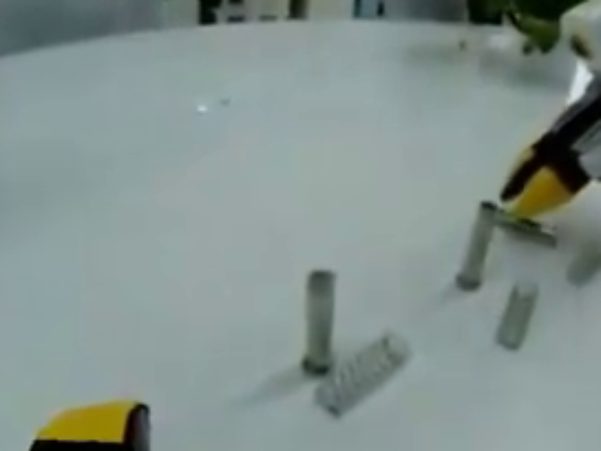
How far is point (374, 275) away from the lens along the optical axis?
0.963 feet

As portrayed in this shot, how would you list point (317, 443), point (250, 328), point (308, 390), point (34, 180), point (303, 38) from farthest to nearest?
point (303, 38) → point (34, 180) → point (250, 328) → point (308, 390) → point (317, 443)

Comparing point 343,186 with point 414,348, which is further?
point 343,186

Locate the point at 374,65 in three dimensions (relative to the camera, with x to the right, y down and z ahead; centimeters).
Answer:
(12.4, -28.4, 79.1)

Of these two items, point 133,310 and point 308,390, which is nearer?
point 308,390

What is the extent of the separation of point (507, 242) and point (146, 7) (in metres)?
1.08

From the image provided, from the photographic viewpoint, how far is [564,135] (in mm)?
315

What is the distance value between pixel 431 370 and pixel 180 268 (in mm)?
165

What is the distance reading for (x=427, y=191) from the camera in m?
0.39

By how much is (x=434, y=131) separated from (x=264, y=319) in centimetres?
35.3

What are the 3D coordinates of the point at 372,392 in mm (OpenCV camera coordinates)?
(32, 81, 216)

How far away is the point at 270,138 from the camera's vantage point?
476 mm

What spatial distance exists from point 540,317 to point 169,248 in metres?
0.24

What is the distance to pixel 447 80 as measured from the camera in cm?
73.3

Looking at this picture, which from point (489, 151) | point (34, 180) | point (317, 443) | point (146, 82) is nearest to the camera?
point (317, 443)

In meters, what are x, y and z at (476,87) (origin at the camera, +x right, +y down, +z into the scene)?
(0.286, -0.232, 0.714)

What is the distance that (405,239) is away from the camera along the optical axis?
32.7 cm

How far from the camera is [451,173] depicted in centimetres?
42.2

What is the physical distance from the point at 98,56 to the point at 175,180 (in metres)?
0.57

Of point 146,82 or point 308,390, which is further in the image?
point 146,82

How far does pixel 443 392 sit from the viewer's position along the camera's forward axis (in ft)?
0.70

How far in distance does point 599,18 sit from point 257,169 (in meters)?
0.30

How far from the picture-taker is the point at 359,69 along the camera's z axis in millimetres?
757
